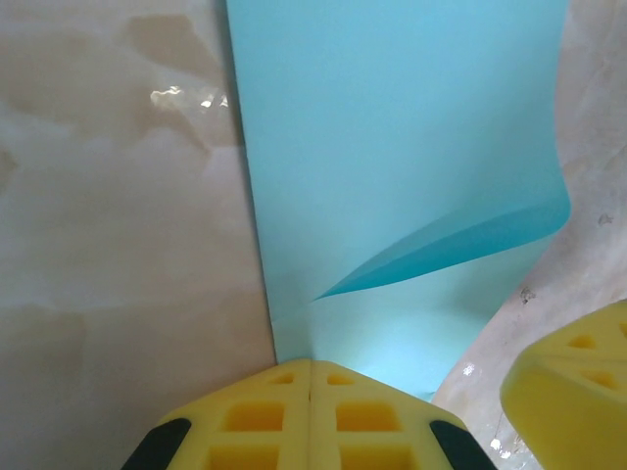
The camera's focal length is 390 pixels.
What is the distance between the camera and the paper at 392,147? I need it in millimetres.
86 millimetres

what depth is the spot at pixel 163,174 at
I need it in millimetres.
62 millimetres

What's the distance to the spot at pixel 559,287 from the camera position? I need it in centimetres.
16 centimetres

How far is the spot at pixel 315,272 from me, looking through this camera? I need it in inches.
3 inches

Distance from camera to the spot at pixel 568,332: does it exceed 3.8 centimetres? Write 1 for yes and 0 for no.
1

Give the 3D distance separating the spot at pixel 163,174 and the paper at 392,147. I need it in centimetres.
5 centimetres

